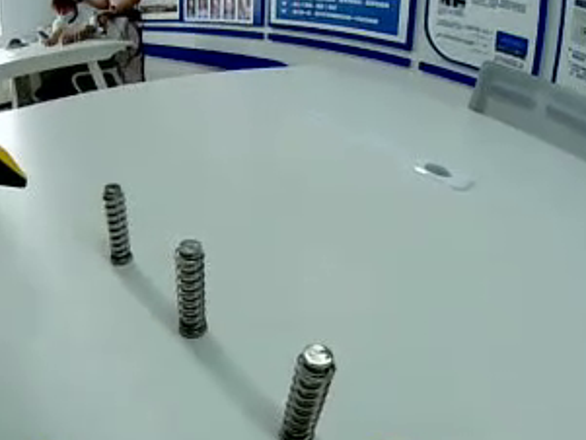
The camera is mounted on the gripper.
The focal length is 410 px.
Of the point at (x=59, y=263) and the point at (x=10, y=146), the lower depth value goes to the point at (x=59, y=263).
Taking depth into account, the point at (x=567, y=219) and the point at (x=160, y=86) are 79.1 cm apart.
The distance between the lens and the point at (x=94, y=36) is 221.4 cm.
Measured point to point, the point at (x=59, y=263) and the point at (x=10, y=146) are 34.2 cm apart.
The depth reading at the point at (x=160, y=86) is 82.2 cm.
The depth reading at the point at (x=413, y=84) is 223.5 cm.
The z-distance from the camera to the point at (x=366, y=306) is 26.4 cm.
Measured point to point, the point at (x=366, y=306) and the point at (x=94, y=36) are 264.3 cm apart.
